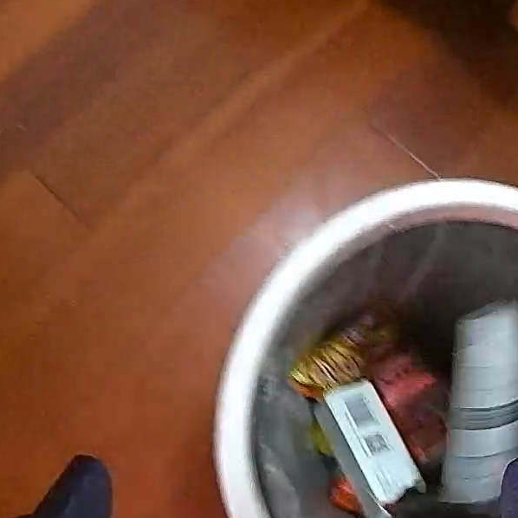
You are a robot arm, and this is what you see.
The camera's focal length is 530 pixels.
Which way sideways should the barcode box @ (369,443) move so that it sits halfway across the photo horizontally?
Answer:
Left
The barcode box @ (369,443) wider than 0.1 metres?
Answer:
No
